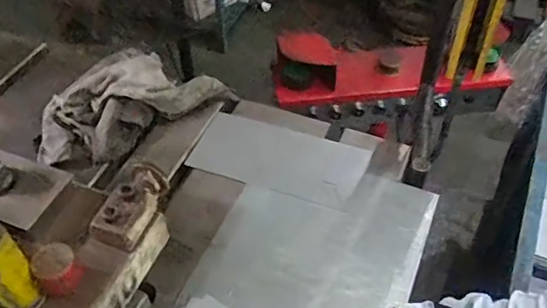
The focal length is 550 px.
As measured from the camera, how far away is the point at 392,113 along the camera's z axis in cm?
134.5

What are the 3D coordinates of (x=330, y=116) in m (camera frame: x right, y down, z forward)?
(0.143, -0.094, 1.362)

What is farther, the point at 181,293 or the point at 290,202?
the point at 290,202

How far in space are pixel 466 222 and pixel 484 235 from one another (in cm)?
13.3

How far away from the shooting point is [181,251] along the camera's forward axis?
2.364 feet

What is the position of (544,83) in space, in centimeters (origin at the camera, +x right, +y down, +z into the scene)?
(75.7, -19.6, 152.9)

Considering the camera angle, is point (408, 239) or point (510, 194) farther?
point (510, 194)

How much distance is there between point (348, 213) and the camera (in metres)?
0.76

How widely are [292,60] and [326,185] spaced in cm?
53.4

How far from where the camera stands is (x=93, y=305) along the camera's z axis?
0.53 meters

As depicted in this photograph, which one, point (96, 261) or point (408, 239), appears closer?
point (96, 261)

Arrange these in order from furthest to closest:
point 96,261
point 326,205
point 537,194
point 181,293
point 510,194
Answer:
point 510,194 > point 537,194 > point 326,205 > point 181,293 > point 96,261

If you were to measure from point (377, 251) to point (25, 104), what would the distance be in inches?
24.51

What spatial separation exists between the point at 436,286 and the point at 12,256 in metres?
1.64

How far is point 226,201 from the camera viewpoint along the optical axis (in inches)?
30.44

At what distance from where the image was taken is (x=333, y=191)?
2.561 ft

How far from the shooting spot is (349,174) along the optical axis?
806 millimetres

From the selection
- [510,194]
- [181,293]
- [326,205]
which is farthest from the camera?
[510,194]

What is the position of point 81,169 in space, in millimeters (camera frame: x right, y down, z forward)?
(-291, 24, 826)

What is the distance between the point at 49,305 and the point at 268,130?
1.439ft

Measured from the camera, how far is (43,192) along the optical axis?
0.60m

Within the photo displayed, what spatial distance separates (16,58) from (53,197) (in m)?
0.65

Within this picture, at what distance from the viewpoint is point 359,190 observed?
2.579ft
